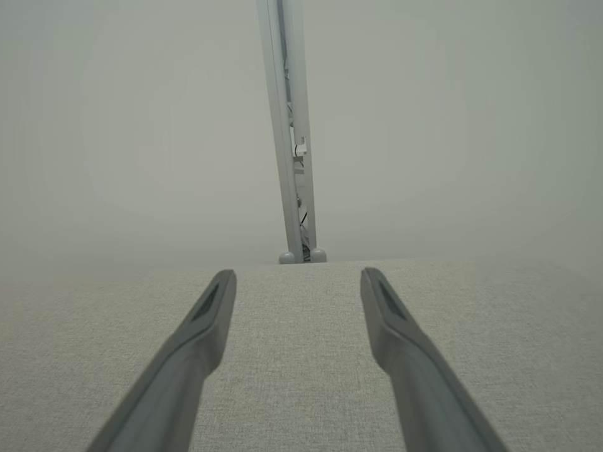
The distance between the lens and the point at [497, 157] is 0.647 metres.
The front-to-back separation from the point at [343, 275] back to the point at [485, 250] is 0.318 metres.
Seen from the camera, of the point at [402, 353] and the point at [455, 81] the further one is the point at [455, 81].
In the real scene, the point at [455, 81] and the point at [290, 178] are separated by 0.364 metres, point to point.
The z-distance from the camera to the point at [105, 242] is 0.740 metres.
The point at [290, 178] sits 0.686 metres from the camera.
